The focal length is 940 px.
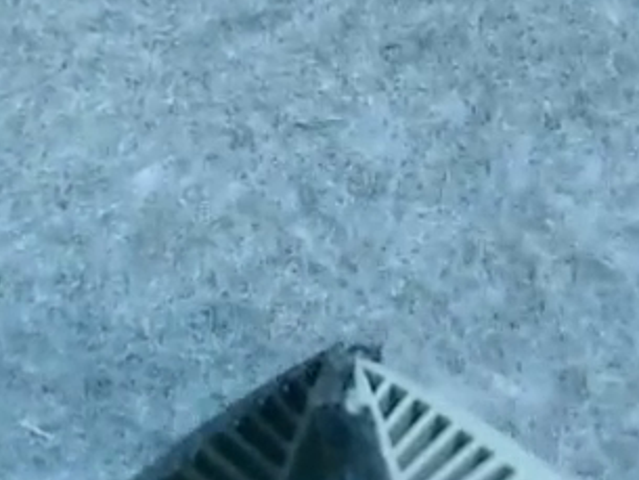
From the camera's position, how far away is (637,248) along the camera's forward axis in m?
0.155

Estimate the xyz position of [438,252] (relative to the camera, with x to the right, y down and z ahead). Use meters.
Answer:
(0.020, 0.002, 0.160)

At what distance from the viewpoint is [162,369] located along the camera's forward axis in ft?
0.531

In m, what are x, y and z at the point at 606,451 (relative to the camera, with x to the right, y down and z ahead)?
(0.045, 0.034, 0.147)

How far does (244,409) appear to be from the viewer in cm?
11.6

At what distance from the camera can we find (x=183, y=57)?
0.583ft

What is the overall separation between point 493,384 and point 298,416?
4.6 centimetres

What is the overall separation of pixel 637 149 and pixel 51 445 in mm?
111

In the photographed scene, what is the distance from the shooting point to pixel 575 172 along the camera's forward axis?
16.0 cm

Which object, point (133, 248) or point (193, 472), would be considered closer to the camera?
point (193, 472)

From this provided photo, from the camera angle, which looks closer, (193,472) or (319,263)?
(193,472)

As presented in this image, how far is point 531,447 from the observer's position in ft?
0.489

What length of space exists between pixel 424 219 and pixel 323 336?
0.027 meters

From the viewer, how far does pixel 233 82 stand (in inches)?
6.87

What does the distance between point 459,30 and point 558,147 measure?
2.9 cm

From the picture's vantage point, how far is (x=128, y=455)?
159mm

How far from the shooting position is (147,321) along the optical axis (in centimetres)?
16.5

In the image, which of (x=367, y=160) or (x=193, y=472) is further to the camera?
(x=367, y=160)

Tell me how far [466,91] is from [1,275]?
0.290 feet

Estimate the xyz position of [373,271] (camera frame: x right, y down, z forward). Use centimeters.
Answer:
(0.9, 0.5, 16.1)

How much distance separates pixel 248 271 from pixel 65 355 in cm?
3.4
